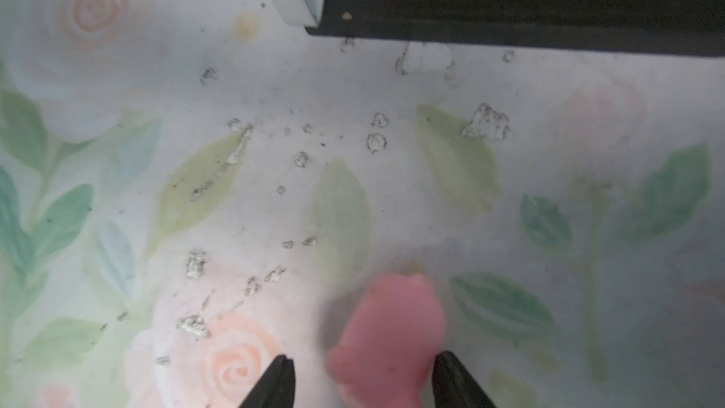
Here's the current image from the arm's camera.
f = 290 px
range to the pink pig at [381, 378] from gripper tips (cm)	1.1
